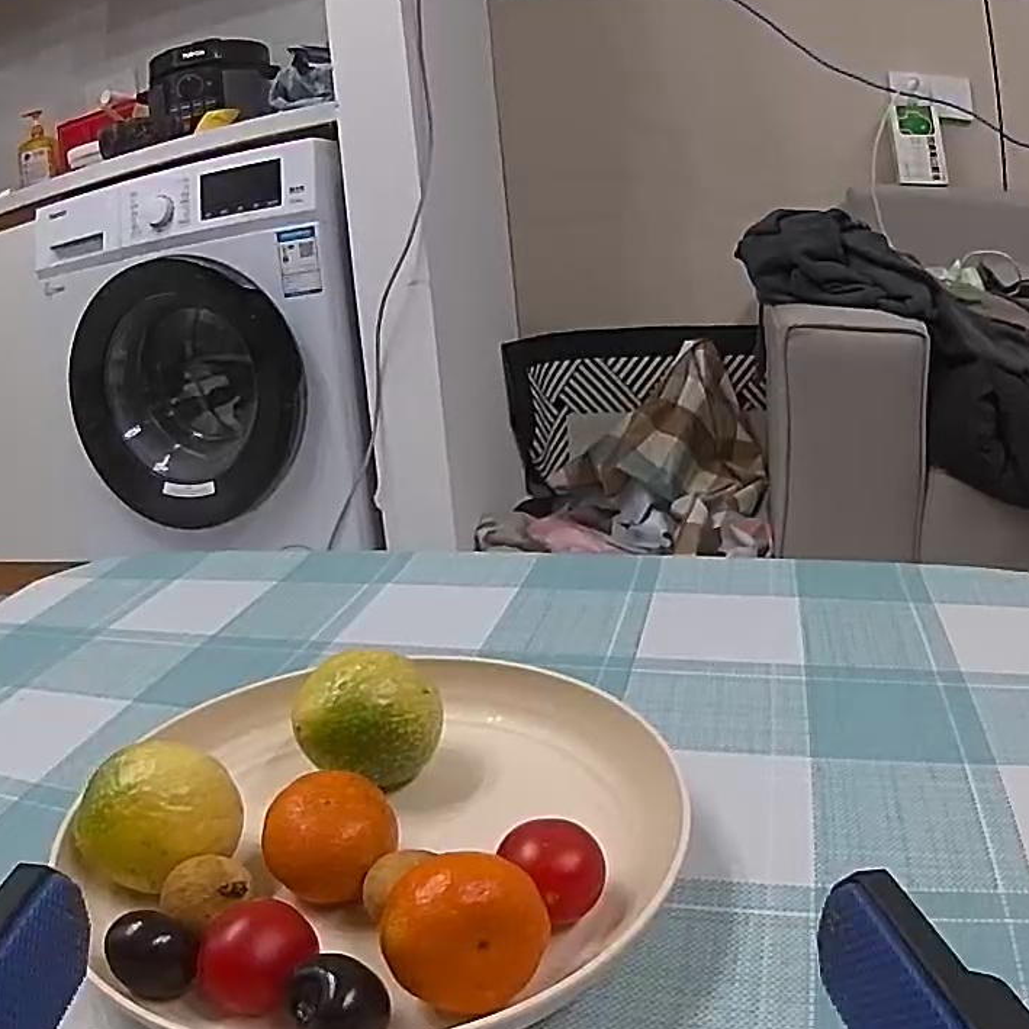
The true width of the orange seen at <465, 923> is 4.0cm.
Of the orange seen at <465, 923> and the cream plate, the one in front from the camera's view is the orange.
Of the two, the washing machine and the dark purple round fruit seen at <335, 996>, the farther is the washing machine.
